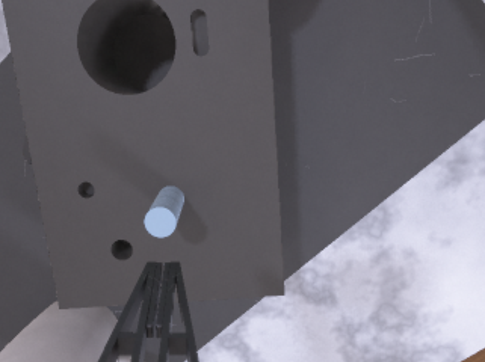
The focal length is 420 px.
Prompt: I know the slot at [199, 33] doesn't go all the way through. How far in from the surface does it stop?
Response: Approximately 0.6cm

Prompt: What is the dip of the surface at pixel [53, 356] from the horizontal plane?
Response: Approximately 87 deg

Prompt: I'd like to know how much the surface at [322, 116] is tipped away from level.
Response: Approximately 0 deg

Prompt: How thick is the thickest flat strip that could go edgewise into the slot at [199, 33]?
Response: Approximately 0.9cm

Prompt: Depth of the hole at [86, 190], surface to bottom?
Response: Approximately 0.9cm

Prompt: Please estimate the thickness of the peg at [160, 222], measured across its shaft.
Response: Approximately 1.6cm

